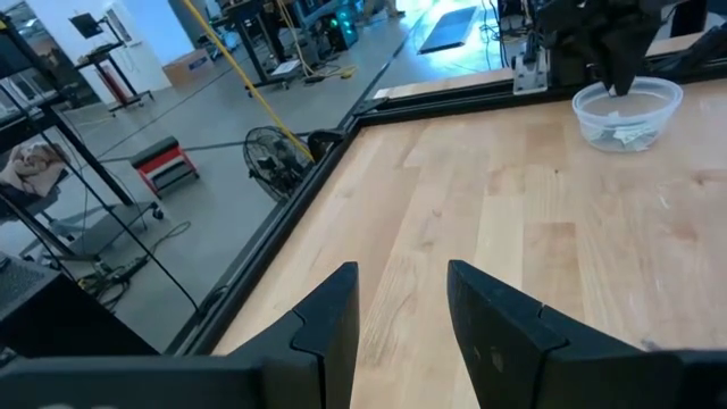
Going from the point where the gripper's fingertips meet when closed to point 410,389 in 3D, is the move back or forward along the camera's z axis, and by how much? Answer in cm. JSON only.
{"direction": "forward", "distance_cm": 18.4}

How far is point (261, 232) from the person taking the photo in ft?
6.934

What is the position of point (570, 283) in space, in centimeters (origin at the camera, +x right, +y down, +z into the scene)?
(18.0, 6.6, 32.2)

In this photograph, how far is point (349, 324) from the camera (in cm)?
8.2

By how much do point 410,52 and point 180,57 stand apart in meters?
3.927

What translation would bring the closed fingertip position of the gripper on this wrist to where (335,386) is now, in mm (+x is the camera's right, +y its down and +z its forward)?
(-16, 15, -39)

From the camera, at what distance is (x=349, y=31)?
4.691 meters

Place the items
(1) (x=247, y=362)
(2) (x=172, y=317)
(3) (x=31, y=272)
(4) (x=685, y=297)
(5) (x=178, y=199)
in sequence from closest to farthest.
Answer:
(1) (x=247, y=362), (4) (x=685, y=297), (3) (x=31, y=272), (2) (x=172, y=317), (5) (x=178, y=199)

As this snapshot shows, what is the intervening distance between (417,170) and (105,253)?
8.881 ft

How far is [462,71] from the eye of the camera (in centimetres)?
303.5

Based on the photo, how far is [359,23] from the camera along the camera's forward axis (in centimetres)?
516.9

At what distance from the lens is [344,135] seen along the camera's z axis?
662mm

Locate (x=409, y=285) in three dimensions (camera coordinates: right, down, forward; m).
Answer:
(0.044, 0.079, 0.377)

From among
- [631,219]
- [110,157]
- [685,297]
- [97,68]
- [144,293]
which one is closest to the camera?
[685,297]

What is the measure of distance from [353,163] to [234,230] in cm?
180.3

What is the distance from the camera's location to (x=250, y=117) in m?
3.870

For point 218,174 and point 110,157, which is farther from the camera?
point 110,157

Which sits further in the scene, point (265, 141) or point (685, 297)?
point (265, 141)

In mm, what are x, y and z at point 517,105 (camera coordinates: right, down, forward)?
(245, -168, 595)

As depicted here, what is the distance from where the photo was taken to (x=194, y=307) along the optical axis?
179.0 cm

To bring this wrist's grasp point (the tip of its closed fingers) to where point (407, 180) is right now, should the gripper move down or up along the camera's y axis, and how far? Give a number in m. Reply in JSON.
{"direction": "up", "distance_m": 0.060}

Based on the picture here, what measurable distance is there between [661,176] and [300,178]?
62.09 inches

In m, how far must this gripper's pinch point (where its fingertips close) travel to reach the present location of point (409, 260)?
0.299

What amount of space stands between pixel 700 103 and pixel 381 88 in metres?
3.030

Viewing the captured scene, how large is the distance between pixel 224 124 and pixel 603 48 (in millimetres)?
4041

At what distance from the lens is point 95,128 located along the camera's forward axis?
5000 millimetres

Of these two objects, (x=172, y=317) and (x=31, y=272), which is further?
(x=172, y=317)
